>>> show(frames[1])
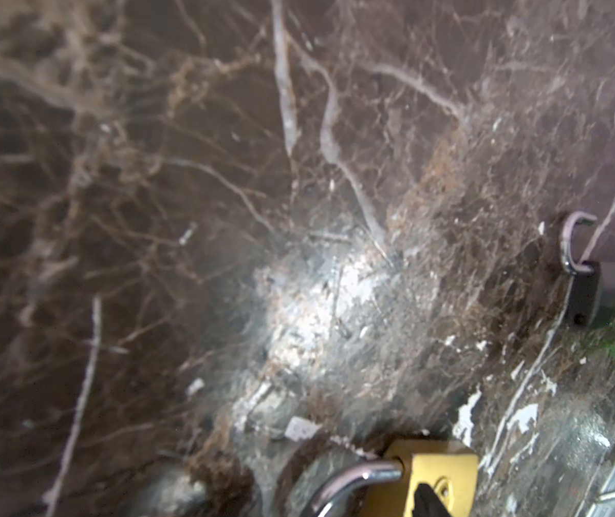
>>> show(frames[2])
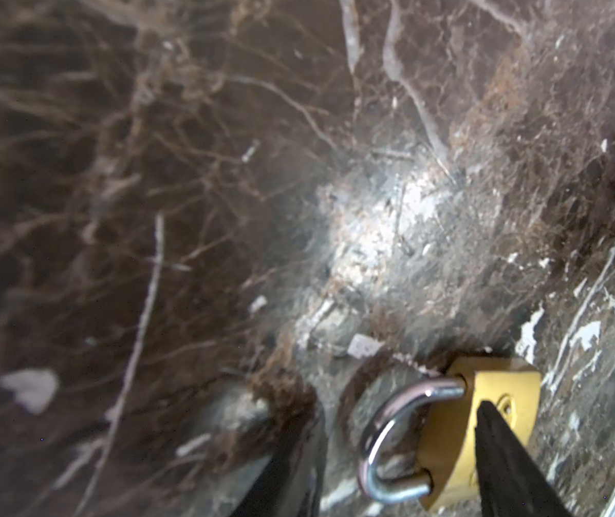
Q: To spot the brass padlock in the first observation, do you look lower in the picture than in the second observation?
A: Yes
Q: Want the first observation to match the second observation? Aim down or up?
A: Down
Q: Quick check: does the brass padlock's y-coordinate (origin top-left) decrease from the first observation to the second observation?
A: Yes
